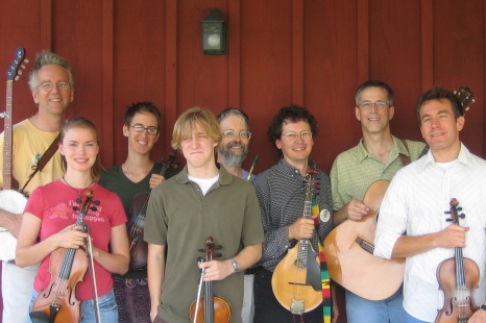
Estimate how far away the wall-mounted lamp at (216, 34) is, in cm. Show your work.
Edges: (214, 8), (214, 55)
Actual size ~ 31.7 cm
Apparent size = 55 - 8 = 47 px
Focal length ~ 610 px
Depth = focal length * actual size / apparent size = 610 * 31.7 / 47 = 411.4 cm
